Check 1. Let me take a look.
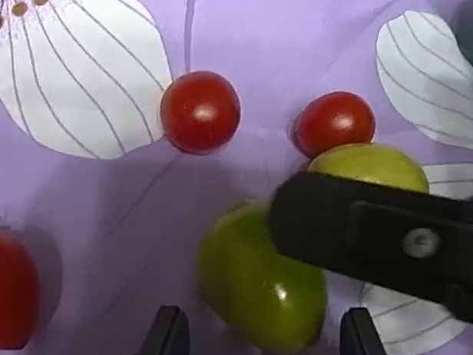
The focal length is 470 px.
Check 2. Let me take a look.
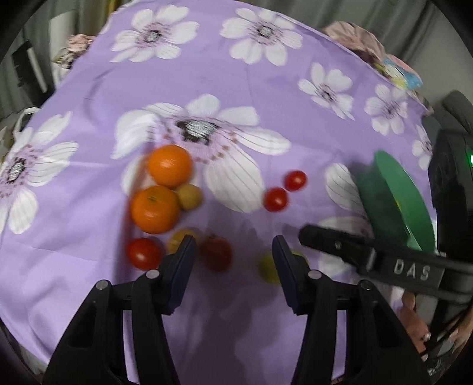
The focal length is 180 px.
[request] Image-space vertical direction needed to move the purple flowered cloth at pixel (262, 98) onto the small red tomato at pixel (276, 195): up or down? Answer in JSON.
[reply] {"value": "down"}
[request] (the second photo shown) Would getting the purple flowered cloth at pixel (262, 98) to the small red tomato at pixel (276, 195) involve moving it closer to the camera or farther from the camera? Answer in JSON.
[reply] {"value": "closer"}
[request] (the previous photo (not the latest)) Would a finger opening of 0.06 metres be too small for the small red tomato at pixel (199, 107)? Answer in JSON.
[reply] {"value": false}
